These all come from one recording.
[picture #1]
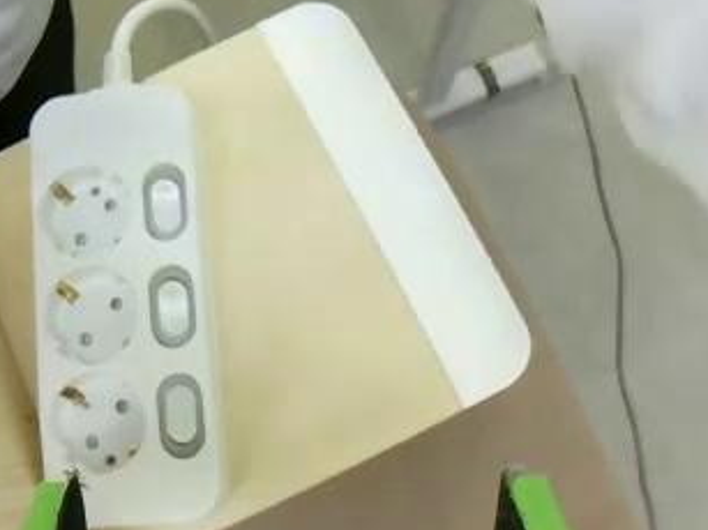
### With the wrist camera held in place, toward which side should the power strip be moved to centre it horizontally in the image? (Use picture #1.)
Right.

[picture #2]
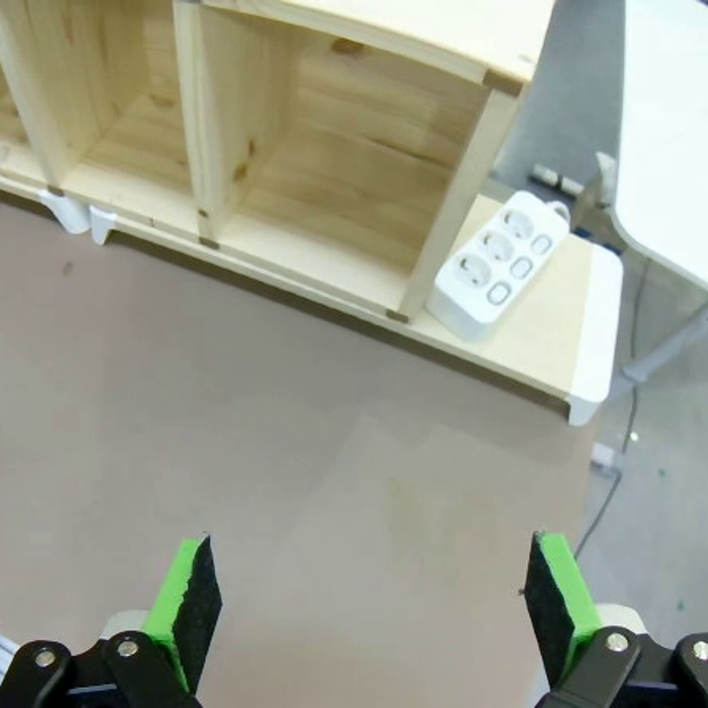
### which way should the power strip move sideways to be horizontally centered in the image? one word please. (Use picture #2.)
Left.

